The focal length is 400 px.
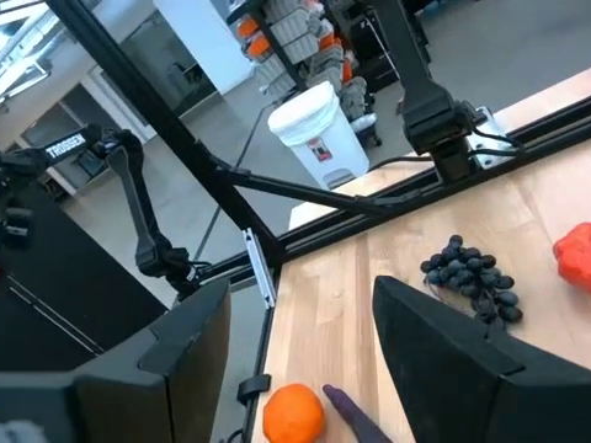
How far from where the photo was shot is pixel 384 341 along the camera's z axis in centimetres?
9.9

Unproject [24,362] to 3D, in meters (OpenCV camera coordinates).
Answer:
(-1.267, 0.659, 1.738)

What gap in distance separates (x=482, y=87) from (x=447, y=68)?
22.78 inches

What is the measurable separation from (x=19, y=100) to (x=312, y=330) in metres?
5.86

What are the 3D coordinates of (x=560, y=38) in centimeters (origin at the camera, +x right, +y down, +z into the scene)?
(153.7, -106.5, 244.0)

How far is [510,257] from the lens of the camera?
51.7cm

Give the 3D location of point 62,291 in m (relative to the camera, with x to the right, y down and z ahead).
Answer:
(-1.238, 0.369, 2.001)

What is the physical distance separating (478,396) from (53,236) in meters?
2.41

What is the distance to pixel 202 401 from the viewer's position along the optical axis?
75 millimetres

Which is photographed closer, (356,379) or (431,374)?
(431,374)

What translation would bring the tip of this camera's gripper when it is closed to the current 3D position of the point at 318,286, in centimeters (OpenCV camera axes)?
(3.6, 9.1, 57.5)

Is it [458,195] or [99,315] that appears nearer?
[458,195]

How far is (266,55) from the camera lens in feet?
8.06

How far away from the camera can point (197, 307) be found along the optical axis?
8.2 centimetres

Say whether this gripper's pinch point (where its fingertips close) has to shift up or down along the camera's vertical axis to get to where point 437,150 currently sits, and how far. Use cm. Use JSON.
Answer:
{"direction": "up", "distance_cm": 12.9}

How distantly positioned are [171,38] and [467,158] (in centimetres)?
555.5

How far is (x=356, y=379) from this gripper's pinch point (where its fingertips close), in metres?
0.44

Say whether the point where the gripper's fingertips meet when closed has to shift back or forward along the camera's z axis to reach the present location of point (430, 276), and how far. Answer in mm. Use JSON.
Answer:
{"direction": "forward", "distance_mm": 413}

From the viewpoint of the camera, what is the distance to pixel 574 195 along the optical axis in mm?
534

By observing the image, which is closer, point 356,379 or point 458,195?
point 356,379

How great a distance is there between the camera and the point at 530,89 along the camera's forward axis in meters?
2.25

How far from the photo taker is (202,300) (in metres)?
0.09

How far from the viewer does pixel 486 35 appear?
119.43 inches

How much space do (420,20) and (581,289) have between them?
13.663 feet

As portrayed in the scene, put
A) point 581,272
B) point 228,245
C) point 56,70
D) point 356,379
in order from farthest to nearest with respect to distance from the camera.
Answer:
point 56,70
point 228,245
point 356,379
point 581,272

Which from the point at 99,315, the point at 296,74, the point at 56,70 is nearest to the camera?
the point at 99,315
